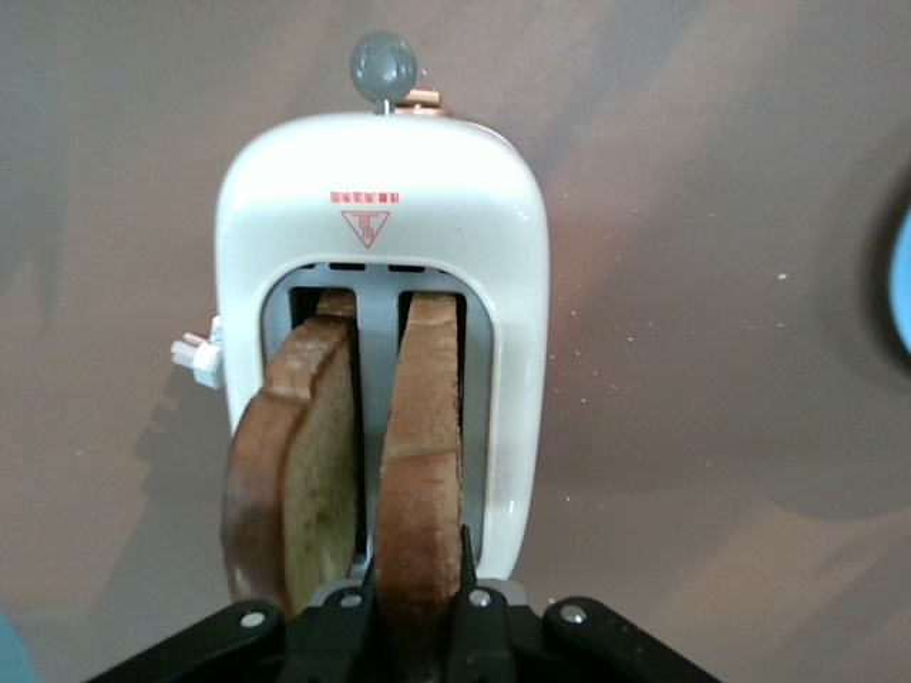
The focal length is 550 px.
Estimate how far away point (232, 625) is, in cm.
10.7
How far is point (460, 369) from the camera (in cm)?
22.2
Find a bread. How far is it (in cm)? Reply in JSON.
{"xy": [289, 505], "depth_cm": 15.9}
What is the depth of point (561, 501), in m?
0.425
